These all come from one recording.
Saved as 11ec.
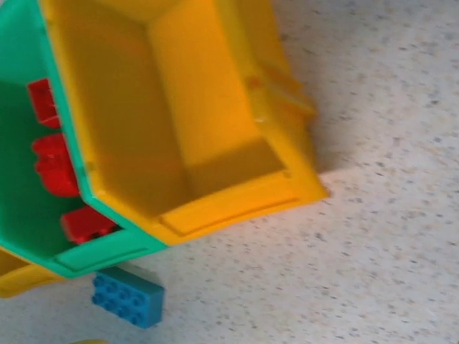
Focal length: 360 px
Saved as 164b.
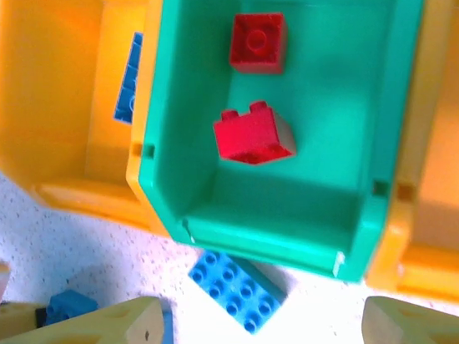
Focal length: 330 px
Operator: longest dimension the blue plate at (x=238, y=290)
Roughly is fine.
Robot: 6 centimeters
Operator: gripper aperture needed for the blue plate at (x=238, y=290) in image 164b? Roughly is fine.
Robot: 3 centimeters
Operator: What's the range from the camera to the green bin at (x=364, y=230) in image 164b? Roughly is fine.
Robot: 14 centimeters
